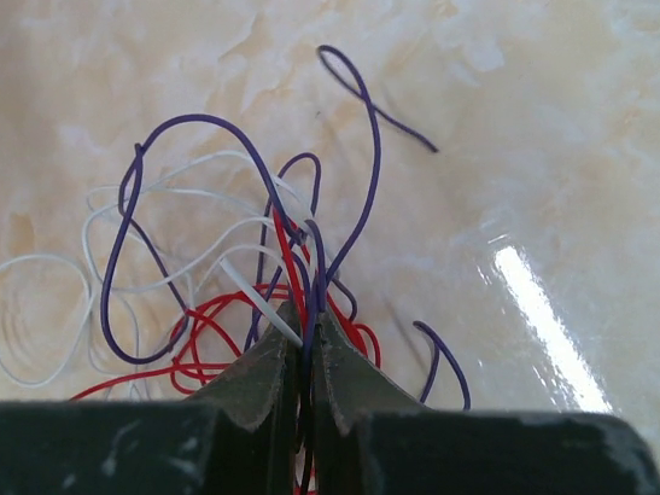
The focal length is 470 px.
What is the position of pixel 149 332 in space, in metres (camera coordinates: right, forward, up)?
(-0.077, 0.199, -0.036)

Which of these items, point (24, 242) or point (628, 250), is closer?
point (628, 250)

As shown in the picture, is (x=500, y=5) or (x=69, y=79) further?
(x=69, y=79)

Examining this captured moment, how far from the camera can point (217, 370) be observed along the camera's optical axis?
0.630ft

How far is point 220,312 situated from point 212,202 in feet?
0.154

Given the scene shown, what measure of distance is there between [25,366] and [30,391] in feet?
0.038

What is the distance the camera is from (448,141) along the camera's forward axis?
0.186m

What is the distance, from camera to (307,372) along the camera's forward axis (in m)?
0.096

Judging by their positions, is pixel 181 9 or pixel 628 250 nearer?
pixel 628 250

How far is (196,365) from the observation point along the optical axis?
19.3 cm

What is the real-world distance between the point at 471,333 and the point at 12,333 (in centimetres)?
20.1

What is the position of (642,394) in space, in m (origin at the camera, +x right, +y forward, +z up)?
(0.107, 0.163, -0.050)

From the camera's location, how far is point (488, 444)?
0.032 metres

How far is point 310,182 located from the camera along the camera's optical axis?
19.5cm

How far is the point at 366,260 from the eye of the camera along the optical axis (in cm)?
18.6

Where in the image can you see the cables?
(210, 244)

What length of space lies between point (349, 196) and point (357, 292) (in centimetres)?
3.9

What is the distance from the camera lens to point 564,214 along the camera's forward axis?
175 mm
